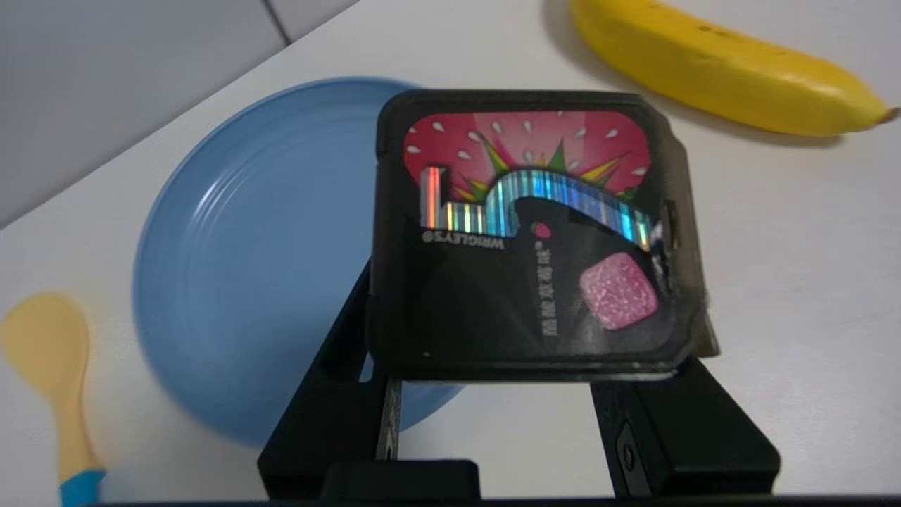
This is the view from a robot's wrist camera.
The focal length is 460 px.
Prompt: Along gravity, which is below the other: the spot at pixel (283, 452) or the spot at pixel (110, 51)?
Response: spot at pixel (110, 51)

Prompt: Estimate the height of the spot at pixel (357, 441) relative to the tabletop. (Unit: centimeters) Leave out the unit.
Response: 14.5

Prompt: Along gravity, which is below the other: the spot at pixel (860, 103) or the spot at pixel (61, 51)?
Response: spot at pixel (860, 103)

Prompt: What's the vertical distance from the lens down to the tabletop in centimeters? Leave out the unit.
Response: 22.6

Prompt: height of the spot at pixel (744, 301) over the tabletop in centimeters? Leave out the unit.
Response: 0.0

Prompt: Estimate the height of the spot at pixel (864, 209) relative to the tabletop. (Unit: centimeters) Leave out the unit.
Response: 0.0

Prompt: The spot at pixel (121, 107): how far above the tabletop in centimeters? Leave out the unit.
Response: 2.1

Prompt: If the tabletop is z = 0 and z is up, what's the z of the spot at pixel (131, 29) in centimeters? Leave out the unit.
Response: 5.5

